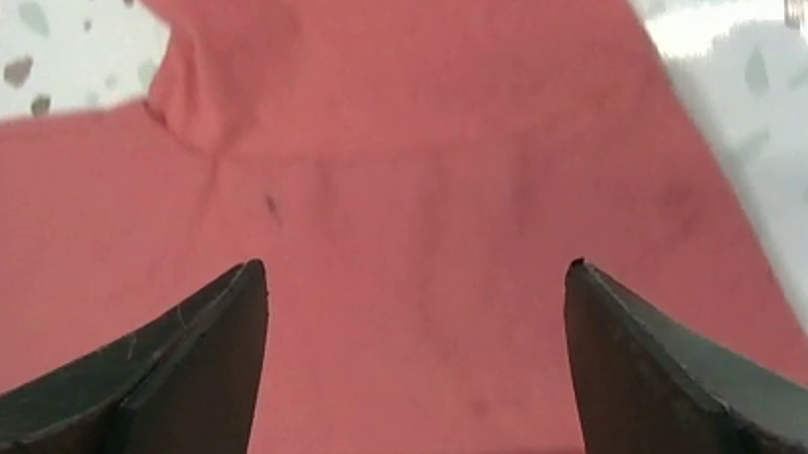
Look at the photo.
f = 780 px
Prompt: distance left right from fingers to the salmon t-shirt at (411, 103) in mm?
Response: 2 to the left

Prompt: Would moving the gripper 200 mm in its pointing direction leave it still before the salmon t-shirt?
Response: No.

